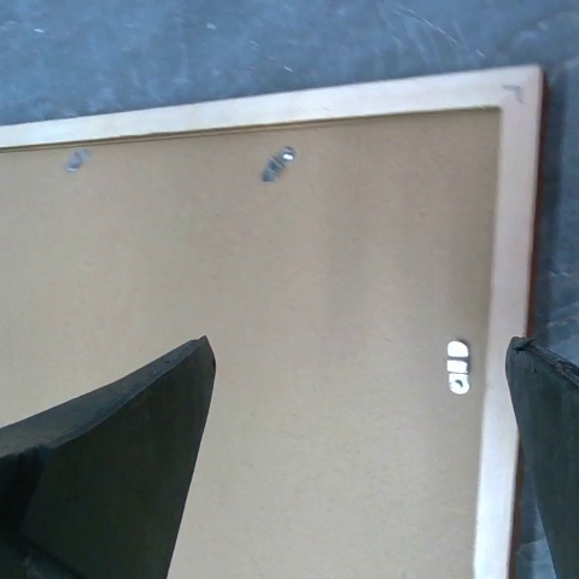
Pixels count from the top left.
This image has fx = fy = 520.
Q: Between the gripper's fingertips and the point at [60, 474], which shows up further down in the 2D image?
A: the point at [60, 474]
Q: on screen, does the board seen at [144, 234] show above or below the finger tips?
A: above
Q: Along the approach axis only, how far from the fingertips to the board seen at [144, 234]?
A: 14.8 cm
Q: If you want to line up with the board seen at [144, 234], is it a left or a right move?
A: left
